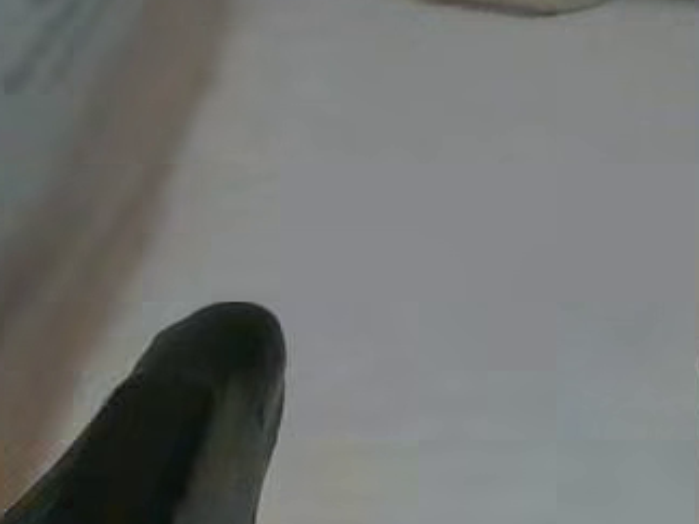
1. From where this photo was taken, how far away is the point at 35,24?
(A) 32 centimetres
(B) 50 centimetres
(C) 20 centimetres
(B)
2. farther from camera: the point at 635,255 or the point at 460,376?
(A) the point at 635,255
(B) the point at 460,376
(A)
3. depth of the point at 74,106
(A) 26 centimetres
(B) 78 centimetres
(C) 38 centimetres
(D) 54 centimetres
(D)
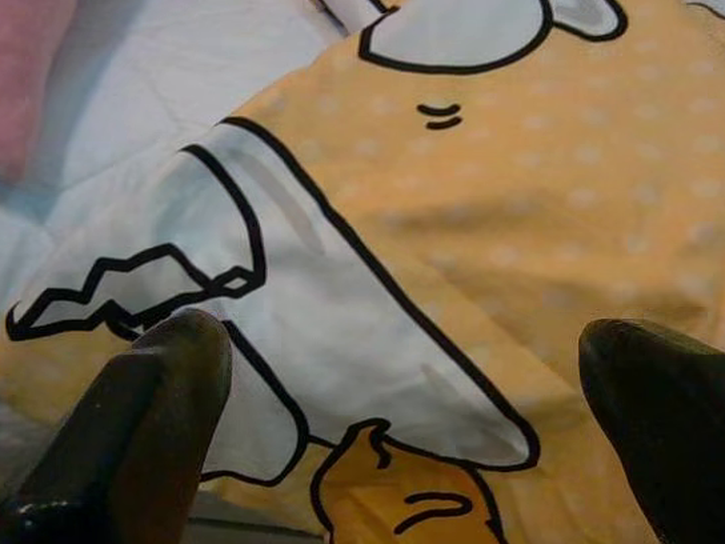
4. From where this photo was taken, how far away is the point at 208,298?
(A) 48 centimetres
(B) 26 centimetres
(B)
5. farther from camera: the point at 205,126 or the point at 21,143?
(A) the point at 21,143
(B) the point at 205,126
(B)
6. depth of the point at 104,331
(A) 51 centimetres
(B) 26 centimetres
(B)
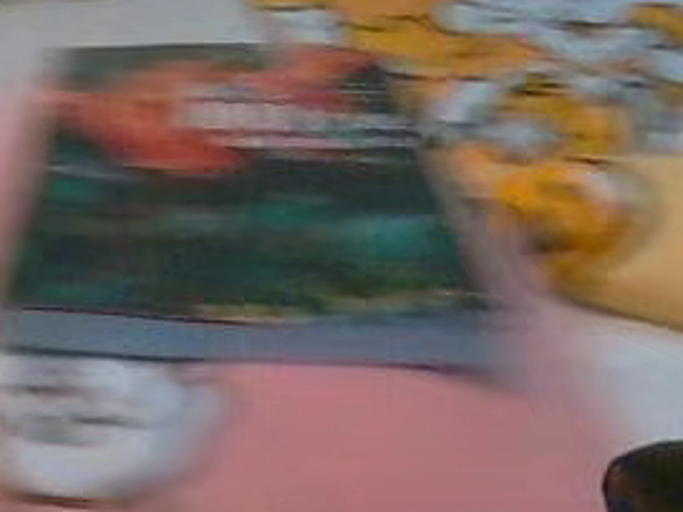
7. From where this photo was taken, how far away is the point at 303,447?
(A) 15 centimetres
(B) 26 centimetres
(B)
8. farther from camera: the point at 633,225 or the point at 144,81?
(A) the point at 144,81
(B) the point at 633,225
(B)
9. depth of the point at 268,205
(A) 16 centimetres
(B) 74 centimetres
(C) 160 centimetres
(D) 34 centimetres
(D)
